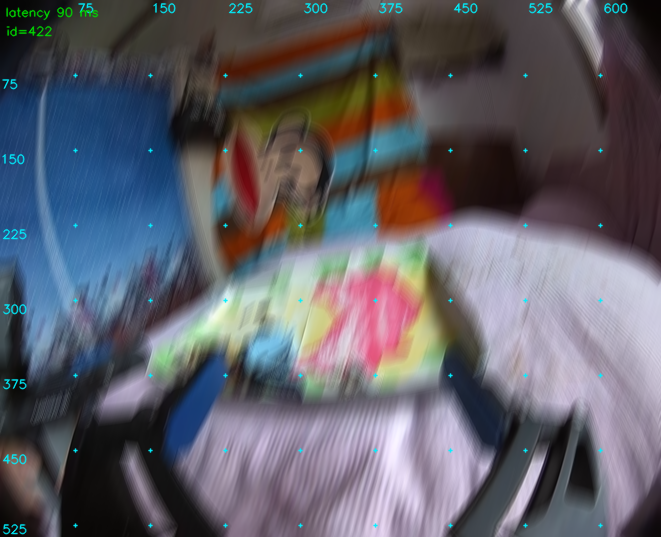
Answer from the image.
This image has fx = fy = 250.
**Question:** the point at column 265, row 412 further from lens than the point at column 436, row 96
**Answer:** No.

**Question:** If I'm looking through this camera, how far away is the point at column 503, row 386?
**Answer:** Approximately 0.16 metres.

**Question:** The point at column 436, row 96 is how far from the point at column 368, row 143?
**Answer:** Approximately 0.64 metres.

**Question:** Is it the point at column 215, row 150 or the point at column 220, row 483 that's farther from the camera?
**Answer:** The point at column 215, row 150.

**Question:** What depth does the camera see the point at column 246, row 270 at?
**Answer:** Approximately 1.42 metres.

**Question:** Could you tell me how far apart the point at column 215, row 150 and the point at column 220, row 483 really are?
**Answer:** Approximately 1.66 metres.

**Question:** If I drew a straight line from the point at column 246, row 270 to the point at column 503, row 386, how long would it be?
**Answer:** Approximately 1.41 metres.

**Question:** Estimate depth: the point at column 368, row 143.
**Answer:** Approximately 1.30 metres.

